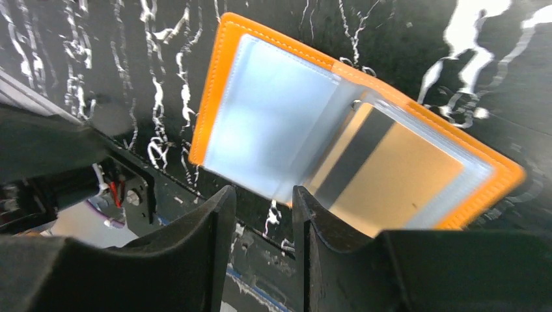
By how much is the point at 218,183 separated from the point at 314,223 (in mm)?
161

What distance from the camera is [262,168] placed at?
17.6cm

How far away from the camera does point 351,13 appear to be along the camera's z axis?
13.7 centimetres

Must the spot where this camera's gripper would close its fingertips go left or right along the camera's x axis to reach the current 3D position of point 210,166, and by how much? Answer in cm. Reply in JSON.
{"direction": "left", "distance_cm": 3.5}

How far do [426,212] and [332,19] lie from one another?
109mm

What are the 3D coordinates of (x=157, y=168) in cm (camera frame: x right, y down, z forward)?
(-12.0, 0.9, 28.3)

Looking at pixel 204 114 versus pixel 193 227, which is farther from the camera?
pixel 204 114

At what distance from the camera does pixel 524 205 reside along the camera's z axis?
0.418 ft

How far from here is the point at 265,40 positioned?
0.433 ft

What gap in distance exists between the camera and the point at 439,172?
0.131m

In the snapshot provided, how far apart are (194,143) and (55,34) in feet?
0.808

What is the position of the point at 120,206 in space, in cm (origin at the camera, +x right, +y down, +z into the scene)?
(-19.7, 6.0, 35.5)

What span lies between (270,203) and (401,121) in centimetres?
11.7

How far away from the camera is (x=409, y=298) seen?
0.031 meters

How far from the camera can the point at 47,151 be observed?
0.334 feet

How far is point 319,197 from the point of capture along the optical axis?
0.172 meters

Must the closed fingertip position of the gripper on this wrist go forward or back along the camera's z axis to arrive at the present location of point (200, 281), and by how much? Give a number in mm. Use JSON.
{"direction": "back", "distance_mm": 67}

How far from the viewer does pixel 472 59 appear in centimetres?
11.9

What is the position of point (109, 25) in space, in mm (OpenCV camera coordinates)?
(-144, -115, 240)

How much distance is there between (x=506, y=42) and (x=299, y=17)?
94 mm

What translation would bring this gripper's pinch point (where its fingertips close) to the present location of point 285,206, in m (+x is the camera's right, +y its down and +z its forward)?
(0.014, 0.017, 0.058)

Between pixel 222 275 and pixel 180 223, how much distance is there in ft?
0.119

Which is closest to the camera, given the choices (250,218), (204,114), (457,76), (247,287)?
(457,76)

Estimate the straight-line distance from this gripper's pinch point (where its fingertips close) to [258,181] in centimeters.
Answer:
3.4

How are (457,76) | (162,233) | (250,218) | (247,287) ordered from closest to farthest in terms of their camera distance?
(162,233) → (457,76) → (250,218) → (247,287)

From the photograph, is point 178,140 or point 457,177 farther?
point 178,140

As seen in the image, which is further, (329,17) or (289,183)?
(289,183)
